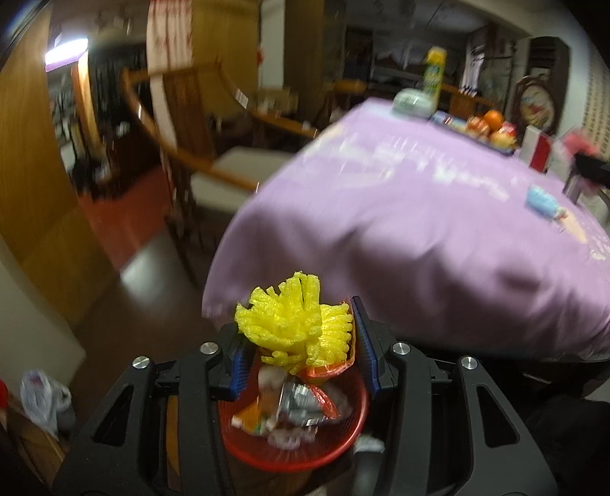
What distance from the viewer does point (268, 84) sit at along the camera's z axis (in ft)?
7.042

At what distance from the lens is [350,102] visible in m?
2.032

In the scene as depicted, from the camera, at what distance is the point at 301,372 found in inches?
3.52

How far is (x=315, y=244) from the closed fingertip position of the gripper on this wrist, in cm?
5.8

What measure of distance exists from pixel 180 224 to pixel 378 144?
68.8cm

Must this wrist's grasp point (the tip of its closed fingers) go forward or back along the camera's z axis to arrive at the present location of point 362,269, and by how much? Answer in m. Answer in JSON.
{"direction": "forward", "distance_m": 0.039}

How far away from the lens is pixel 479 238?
17.8 centimetres

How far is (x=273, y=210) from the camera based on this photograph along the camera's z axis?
0.624 feet

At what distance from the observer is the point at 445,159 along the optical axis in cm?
36.1

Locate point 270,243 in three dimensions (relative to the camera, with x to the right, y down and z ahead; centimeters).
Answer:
(-2.9, -0.1, 18.9)

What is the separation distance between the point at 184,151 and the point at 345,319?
3.099 ft

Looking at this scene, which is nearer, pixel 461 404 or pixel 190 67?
pixel 461 404

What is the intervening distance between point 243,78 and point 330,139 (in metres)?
2.233

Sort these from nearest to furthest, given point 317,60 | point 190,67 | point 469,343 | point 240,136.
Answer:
point 469,343, point 190,67, point 240,136, point 317,60

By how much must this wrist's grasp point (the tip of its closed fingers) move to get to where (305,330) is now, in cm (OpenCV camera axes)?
(0.0, -0.1, -4.3)

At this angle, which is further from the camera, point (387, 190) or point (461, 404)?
point (387, 190)

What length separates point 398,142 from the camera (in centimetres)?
39.2

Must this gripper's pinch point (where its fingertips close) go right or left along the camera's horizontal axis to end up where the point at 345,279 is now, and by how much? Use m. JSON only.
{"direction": "right", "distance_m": 0.030}

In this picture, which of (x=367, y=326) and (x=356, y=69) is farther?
(x=356, y=69)

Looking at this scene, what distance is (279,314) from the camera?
3.56 inches

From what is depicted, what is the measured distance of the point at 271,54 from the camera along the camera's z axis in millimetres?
1889

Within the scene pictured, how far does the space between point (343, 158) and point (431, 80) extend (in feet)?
2.278

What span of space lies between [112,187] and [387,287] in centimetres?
322.8

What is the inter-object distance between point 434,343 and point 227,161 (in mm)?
975

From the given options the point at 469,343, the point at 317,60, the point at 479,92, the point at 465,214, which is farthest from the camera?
the point at 479,92

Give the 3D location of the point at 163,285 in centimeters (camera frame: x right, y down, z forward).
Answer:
(-73.6, 21.0, 104.5)

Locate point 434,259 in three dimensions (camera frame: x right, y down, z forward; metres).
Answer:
(0.097, 0.011, 0.158)
